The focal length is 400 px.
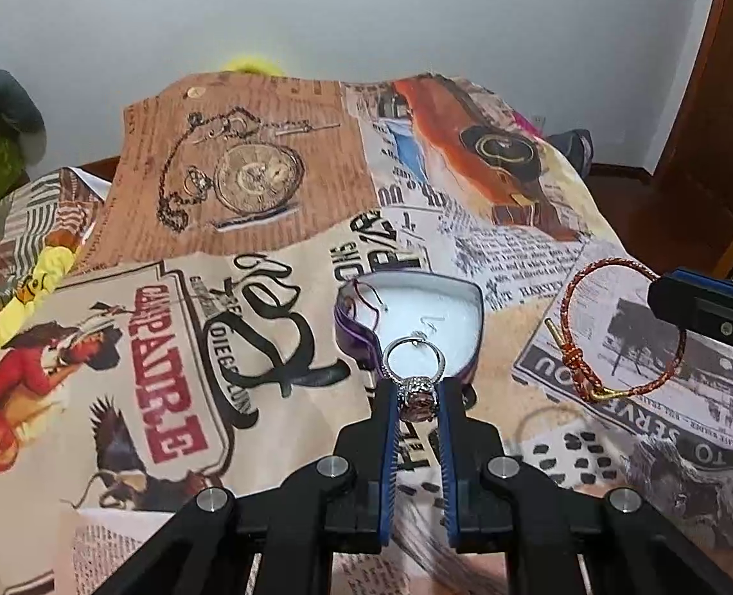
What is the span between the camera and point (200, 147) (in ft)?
1.664

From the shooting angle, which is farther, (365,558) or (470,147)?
(470,147)

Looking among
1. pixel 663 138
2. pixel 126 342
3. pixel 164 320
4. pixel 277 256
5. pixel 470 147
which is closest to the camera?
pixel 126 342

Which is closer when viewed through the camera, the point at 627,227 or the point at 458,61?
the point at 458,61

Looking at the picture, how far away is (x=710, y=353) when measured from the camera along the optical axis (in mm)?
239

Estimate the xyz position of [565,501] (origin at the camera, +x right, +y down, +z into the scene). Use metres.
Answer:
(0.038, 0.042, 0.064)

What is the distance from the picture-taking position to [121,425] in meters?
0.207

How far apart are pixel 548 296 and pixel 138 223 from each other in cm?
49.5

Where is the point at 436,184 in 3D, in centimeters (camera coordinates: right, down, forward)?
(10.2, -16.8, 56.4)

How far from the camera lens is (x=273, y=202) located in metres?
0.498

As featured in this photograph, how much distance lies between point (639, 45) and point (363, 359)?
1.983 metres

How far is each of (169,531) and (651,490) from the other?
0.818 feet

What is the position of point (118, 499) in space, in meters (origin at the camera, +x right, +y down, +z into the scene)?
(-0.146, 0.113, 0.171)

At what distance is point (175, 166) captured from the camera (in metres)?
0.491

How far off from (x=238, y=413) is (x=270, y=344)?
0.058 metres

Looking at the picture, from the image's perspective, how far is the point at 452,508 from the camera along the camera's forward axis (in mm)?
72

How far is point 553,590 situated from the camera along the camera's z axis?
0.043 metres

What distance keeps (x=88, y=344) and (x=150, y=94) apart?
1312 mm

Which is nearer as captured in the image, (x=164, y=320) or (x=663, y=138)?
(x=164, y=320)

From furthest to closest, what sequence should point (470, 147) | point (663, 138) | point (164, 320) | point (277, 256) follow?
1. point (663, 138)
2. point (470, 147)
3. point (277, 256)
4. point (164, 320)

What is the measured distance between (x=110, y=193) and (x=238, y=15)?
3.095 ft

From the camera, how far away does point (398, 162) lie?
558mm

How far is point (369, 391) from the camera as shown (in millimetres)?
238
